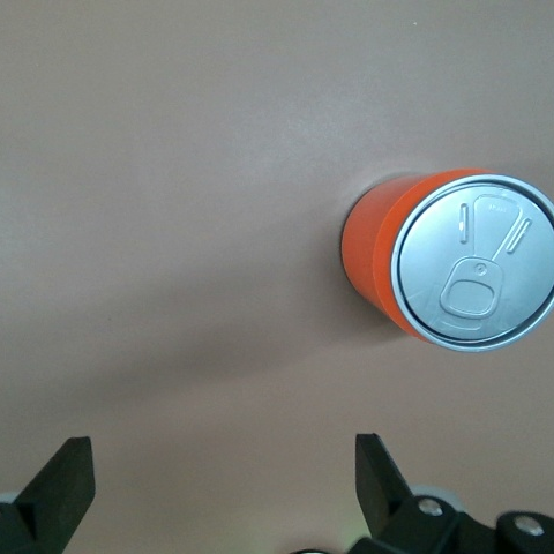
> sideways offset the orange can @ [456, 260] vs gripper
right by 19.9 centimeters
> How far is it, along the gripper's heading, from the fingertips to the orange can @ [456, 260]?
25.1 centimeters
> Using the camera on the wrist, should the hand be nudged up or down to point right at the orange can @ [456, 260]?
up
